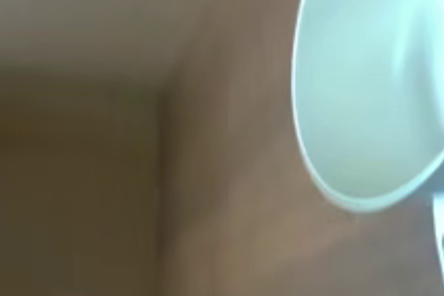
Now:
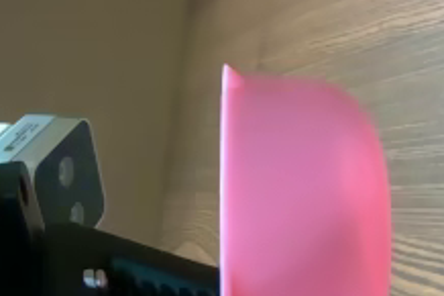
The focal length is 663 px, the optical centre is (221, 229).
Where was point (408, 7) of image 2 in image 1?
[289, 243]
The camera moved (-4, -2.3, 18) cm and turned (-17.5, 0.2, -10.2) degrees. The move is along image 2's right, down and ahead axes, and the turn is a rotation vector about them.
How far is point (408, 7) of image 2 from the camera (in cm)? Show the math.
In image 1: (289, 243)
Lens distortion: small
Corrected for the turn = (289, 243) rotated by (17.5, -0.2, 10.2) degrees = (304, 49)
Shift in x = 304 - 408 = -104 px
Pixels from centre = 304 - 221 = 83 px
Depth = (focal length * move right - pixels from centre * move ahead) / shift = (663 * (-4) - 83 * 18) / (-104) = (-2652 - 1494) / (-104) = -4146 / (-104) = 39.9 cm
